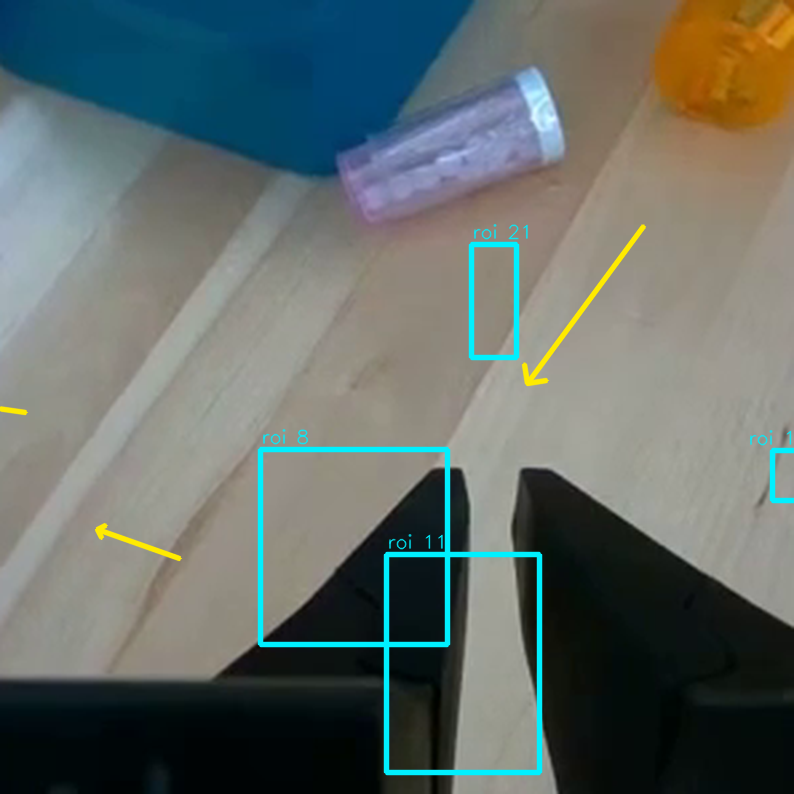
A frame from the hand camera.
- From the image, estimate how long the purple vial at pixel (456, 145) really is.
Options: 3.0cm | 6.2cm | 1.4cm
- 6.2cm
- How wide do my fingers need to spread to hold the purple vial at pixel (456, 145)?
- 2.5cm
